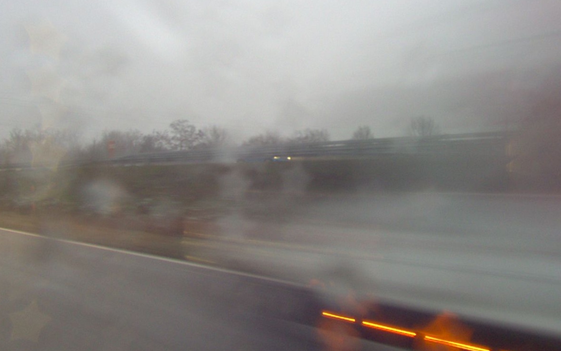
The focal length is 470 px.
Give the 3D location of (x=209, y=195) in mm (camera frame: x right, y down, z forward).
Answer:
(-3635, 977, 23855)

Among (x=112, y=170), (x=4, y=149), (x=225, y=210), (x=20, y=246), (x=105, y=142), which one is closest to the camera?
(x=20, y=246)

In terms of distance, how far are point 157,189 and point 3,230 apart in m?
13.8

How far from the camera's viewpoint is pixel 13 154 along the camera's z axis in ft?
139

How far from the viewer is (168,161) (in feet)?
99.8

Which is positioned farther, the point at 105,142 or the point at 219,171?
the point at 105,142

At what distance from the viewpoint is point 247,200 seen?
21.8 meters

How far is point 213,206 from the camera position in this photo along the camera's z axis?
22.7 m

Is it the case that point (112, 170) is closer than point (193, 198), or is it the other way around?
point (193, 198)

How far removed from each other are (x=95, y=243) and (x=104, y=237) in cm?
115

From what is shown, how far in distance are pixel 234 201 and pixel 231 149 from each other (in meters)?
4.80

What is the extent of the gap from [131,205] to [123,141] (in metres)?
11.2

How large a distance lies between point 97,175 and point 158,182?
8.18 metres

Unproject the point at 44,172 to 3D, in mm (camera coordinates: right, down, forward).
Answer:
(-21811, -309, 42811)

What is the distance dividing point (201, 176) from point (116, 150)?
546 inches

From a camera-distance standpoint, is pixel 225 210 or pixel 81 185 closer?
pixel 225 210

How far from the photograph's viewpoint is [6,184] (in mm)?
42125

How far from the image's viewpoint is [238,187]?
22977 mm

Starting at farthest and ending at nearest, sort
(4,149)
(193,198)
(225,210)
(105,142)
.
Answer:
(4,149), (105,142), (193,198), (225,210)

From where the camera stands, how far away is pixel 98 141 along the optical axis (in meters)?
35.9

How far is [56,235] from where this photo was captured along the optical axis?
40.0ft

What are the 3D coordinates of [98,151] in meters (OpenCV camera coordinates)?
(-14.05, -1.79, 35.95)

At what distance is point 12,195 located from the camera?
3996cm
